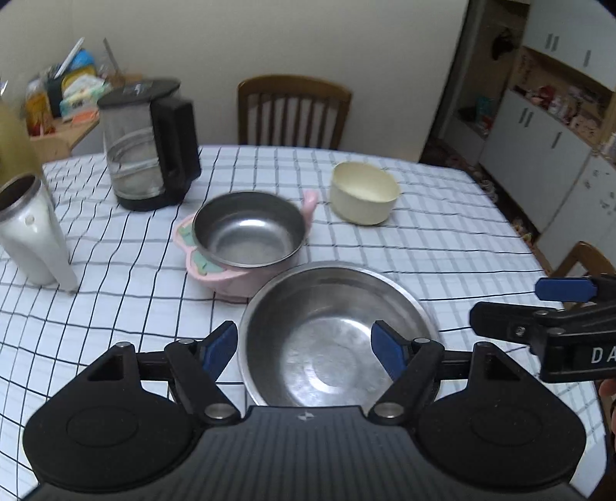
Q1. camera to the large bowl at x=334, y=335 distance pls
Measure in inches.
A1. Approximately 11.8 inches

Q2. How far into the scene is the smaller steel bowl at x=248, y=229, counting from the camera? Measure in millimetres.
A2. Approximately 348 millimetres

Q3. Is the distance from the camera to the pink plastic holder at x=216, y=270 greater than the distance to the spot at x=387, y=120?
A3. No

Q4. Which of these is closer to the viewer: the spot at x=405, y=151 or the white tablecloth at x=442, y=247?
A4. The white tablecloth at x=442, y=247

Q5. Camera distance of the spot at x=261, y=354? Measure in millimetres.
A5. Approximately 244 millimetres

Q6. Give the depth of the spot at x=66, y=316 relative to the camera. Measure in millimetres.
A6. Approximately 254 millimetres

